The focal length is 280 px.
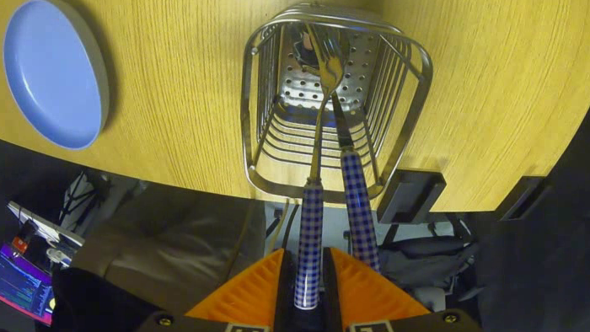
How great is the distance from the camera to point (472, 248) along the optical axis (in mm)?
674

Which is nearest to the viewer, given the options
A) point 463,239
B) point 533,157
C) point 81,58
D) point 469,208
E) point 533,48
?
point 533,48

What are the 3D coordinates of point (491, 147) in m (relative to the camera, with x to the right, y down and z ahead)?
(0.205, -0.018, 0.236)

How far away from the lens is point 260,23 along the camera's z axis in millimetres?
180

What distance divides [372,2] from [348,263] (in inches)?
7.49

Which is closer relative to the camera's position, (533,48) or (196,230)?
(533,48)

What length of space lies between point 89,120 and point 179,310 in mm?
302

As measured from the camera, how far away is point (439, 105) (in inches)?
8.37

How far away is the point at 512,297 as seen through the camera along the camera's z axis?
0.447 meters

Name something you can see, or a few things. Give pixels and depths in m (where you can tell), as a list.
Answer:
- spoon (314, 167)
- wire cutlery holder (268, 108)
- bench (479, 40): 0.162 m
- empty plate (53, 74)
- fork (355, 184)

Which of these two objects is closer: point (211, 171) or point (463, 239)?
point (211, 171)

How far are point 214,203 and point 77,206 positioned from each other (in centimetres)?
139.1

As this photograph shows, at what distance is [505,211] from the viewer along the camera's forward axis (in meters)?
0.285

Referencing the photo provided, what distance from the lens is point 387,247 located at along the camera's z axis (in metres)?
0.766

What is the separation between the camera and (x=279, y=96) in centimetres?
22.4

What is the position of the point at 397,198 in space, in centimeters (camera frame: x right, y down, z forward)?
(11.3, 4.3, 29.0)

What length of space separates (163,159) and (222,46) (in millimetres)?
178

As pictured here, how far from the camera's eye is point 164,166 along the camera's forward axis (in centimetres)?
31.3
